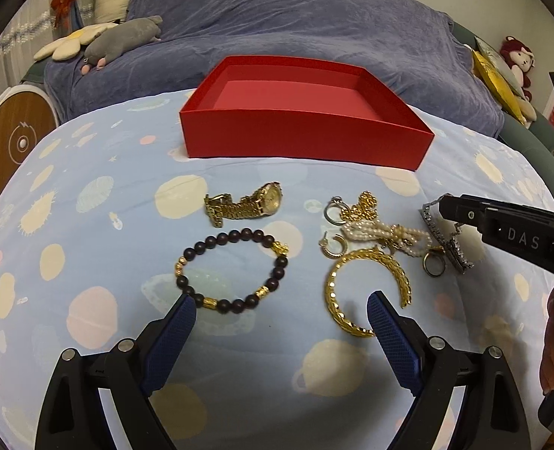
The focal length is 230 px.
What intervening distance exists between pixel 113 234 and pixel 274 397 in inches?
6.34

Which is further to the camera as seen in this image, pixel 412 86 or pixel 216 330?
pixel 412 86

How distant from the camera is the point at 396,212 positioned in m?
0.18

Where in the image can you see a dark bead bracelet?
[233,271]

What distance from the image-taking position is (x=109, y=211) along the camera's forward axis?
0.16 metres

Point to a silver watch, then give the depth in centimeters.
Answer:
[449, 241], 16.1 centimeters

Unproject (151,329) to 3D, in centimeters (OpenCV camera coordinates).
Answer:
(-5.1, 4.1, 7.6)

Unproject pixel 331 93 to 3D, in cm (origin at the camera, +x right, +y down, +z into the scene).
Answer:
(8.8, -21.8, 33.4)

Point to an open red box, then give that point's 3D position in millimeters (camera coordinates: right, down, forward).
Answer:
(304, 139), at (24, -75, 196)

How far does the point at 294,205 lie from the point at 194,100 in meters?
0.15

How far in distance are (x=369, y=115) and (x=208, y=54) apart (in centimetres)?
67.1

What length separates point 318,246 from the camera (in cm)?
15.5

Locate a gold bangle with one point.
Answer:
(357, 293)

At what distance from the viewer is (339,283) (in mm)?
139

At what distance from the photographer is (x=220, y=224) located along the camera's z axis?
159 millimetres

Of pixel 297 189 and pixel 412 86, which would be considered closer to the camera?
pixel 297 189

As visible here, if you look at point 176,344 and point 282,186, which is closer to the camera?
point 176,344

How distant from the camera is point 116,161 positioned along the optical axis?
206mm

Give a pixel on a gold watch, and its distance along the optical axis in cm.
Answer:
[248, 204], 15.9 cm

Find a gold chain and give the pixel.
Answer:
[362, 207]

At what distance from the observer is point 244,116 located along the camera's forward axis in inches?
6.90

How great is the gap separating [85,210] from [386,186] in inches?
11.19

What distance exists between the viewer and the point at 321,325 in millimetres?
122
